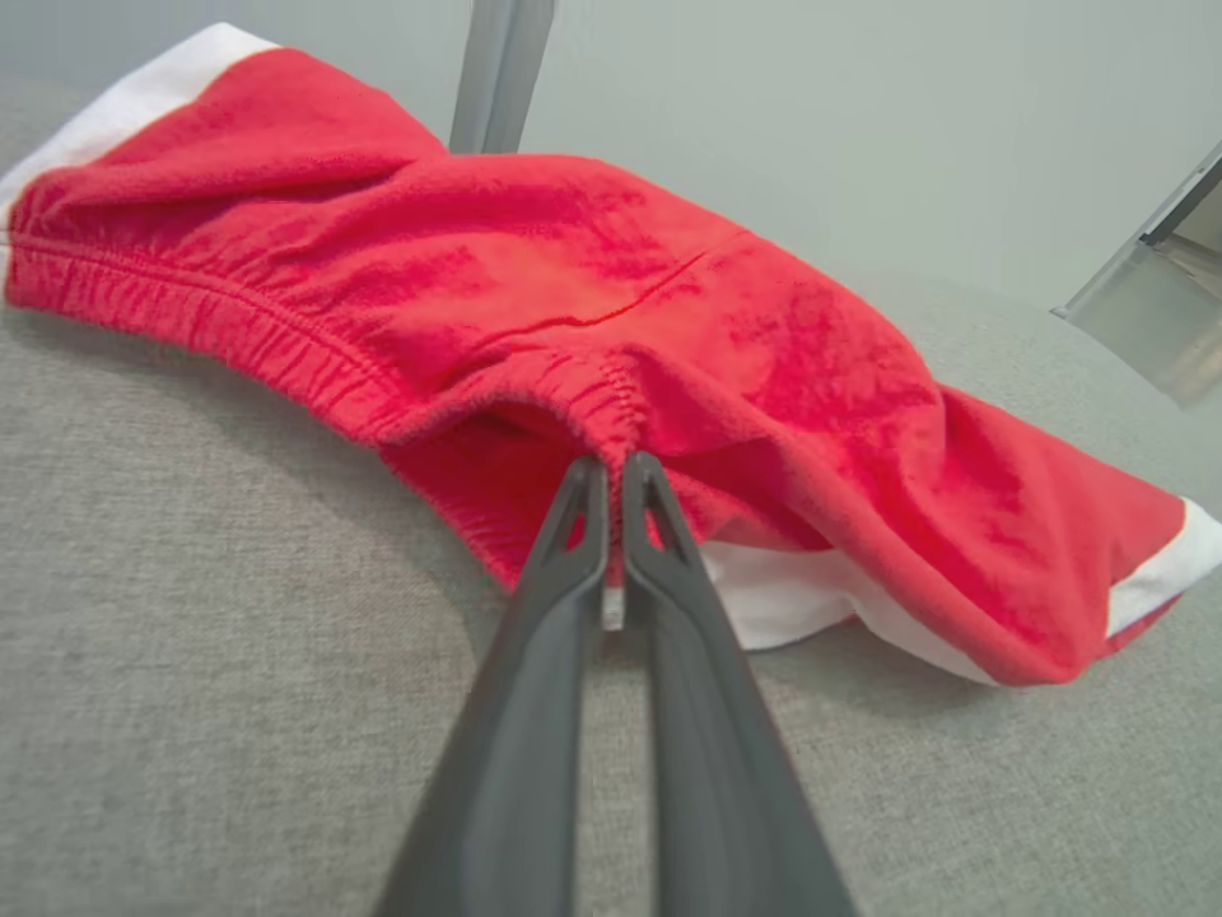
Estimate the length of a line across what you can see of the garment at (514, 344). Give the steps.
Real size: about 29.4 cm
Opposite edges: (90, 104), (1088, 668)
Size in pixels = sqrt((1088 - 90)^2 + (668 - 104)^2) = 1146 px
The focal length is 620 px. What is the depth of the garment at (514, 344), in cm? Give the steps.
Distance = focal length * real size / size in pixels = 620 * 29.4 / 1146 = 15.9 cm
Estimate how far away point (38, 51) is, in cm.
46.2
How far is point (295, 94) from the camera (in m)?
0.16
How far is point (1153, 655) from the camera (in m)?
0.22
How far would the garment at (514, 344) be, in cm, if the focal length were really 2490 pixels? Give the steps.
Distance = focal length * real size / size in pixels = 2490 * 29.4 / 1146 = 63.9 cm
